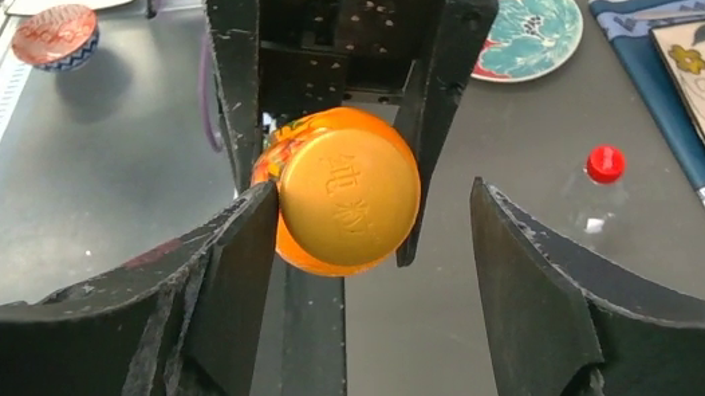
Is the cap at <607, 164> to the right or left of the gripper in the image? Right
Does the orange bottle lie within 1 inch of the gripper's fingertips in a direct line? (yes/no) Yes
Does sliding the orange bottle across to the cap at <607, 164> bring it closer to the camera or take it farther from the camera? Farther
